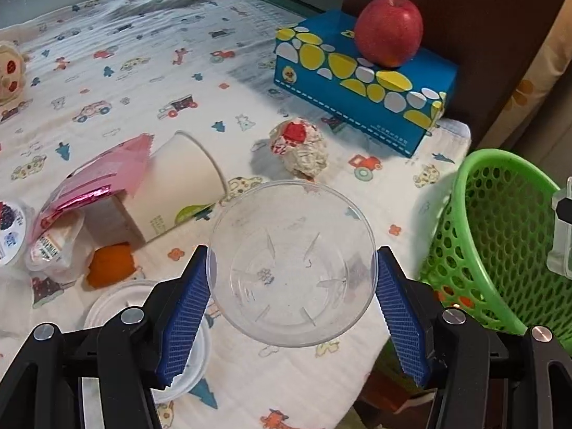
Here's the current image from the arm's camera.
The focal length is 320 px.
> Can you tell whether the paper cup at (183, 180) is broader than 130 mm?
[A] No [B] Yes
[A] No
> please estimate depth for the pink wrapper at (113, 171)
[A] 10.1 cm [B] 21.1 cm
[B] 21.1 cm
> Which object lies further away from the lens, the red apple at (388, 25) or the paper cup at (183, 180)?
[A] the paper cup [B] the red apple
[B] the red apple
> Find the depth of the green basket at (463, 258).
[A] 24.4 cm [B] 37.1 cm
[A] 24.4 cm
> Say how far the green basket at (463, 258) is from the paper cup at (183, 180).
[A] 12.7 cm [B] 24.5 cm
[B] 24.5 cm
